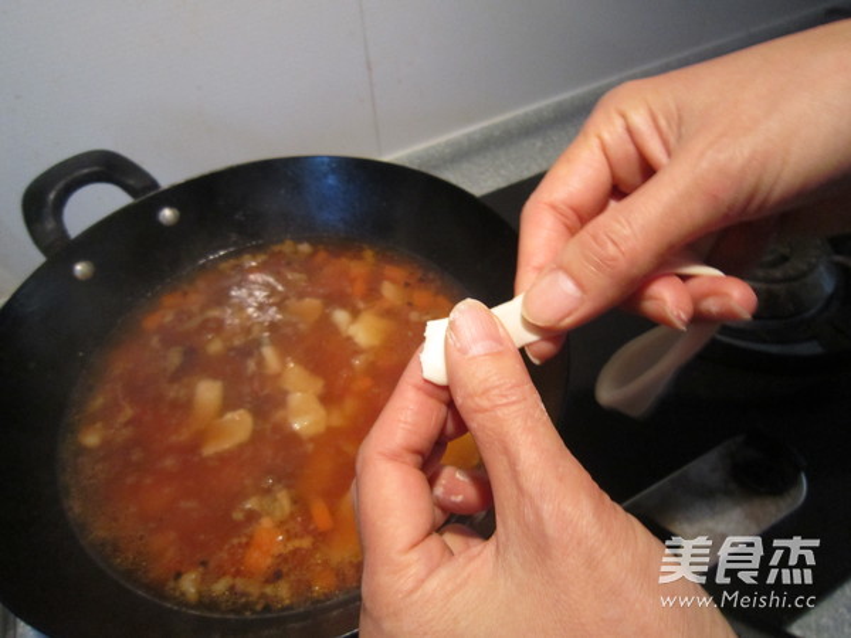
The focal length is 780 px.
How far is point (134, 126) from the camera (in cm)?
51.5
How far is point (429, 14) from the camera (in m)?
0.550
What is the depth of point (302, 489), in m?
0.434
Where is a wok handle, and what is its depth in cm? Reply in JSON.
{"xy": [70, 183], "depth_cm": 44.7}
